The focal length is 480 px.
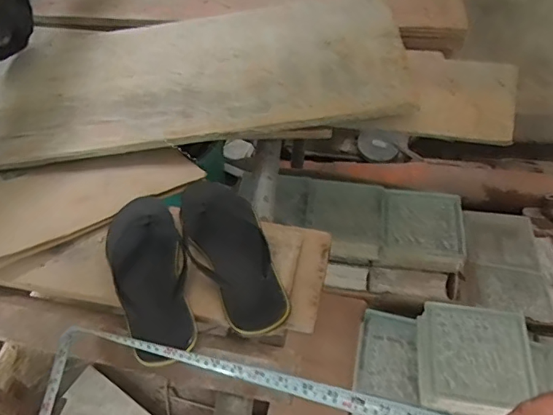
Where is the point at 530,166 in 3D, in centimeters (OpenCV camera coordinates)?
(109.4, -17.6, 212.4)

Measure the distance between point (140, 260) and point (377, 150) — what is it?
60.92 inches

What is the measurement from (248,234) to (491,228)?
115.8 centimetres

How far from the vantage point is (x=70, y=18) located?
101.2 cm

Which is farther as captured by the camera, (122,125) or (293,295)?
(122,125)

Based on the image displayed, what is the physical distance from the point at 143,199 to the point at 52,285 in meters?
0.175

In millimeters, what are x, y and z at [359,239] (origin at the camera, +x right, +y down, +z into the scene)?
(207, 80, 1216)

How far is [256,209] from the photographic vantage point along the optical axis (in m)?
0.807

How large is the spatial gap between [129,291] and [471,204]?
5.784 ft

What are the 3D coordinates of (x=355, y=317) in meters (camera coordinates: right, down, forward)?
(0.185, 0.260, 1.149)

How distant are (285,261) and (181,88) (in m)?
0.380

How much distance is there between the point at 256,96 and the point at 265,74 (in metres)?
0.057

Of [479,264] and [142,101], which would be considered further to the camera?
[479,264]

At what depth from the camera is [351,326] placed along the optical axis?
1.124m

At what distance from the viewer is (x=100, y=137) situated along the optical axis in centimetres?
81.7

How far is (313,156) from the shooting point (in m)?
2.050

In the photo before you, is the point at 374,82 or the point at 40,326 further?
the point at 374,82

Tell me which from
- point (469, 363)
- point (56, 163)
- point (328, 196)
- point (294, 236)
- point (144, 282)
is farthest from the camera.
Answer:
point (328, 196)

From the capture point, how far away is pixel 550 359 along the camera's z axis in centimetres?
104.0

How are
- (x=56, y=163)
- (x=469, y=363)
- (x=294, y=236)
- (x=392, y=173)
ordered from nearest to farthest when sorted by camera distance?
(x=294, y=236) → (x=56, y=163) → (x=469, y=363) → (x=392, y=173)

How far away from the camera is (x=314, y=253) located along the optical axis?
0.718m

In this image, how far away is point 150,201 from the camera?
0.717 m

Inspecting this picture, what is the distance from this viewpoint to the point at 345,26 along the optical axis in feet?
2.856
